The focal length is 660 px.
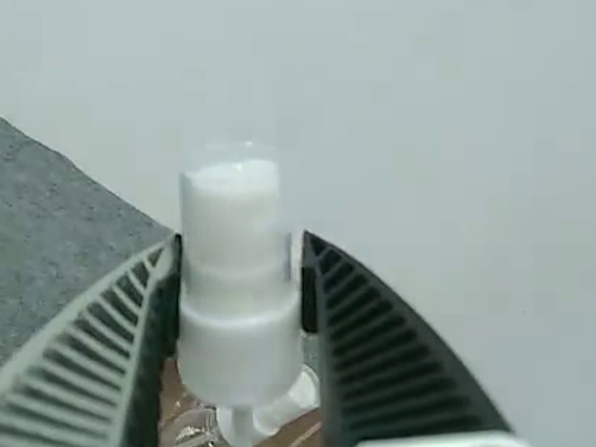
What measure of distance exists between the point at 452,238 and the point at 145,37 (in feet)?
0.993

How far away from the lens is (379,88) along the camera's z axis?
1.678ft

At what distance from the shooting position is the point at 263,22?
1.643ft

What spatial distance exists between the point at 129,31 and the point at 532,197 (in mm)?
351

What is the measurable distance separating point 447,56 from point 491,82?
4.0 cm

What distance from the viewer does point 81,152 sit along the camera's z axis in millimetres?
558

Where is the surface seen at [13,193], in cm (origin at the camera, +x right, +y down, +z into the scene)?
(-19.0, -2.0, 43.6)

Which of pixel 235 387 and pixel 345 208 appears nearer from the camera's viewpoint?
pixel 235 387

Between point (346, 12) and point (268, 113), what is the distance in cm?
10.1

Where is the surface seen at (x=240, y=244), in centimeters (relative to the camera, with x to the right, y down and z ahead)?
(-1.1, 0.4, 12.3)

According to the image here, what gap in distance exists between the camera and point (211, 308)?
0.129m

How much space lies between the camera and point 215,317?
129mm

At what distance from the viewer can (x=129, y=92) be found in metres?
0.538

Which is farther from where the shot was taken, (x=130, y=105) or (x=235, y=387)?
(x=130, y=105)

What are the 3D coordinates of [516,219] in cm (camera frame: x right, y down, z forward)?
(17.9, -0.3, 55.0)

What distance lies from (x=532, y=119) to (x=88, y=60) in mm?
358

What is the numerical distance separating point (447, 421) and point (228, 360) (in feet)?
0.175

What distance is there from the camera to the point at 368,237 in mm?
566

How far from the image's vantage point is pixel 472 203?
0.547 metres

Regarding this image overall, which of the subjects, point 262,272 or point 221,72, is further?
point 221,72

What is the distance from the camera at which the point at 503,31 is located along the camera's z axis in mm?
485
